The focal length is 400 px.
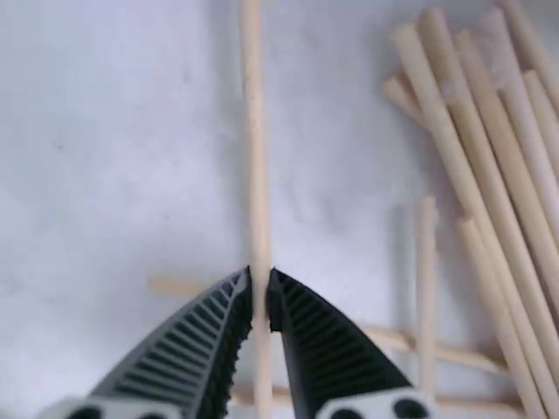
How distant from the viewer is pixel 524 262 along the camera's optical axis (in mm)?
117

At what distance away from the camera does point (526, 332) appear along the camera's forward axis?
125mm

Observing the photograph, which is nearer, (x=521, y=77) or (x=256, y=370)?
(x=521, y=77)

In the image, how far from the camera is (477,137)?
106 millimetres

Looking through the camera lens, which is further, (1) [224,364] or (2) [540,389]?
(2) [540,389]

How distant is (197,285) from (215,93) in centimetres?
6.3

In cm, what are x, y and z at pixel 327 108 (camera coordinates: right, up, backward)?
(1.6, 2.6, -10.9)

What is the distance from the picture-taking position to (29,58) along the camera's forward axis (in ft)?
0.35

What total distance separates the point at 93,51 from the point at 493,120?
107 millimetres

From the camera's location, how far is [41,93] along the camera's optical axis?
0.11 meters

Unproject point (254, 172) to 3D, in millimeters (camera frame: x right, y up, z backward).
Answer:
(-5, 10, -117)

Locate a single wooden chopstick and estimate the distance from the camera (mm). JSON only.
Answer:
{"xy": [254, 157], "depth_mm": 115}

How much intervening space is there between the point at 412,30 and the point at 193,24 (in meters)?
0.06

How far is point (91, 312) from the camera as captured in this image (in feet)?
0.46

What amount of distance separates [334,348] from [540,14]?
9.4 centimetres

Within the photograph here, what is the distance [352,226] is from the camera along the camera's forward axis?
123 mm

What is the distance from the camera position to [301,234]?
12.5 cm
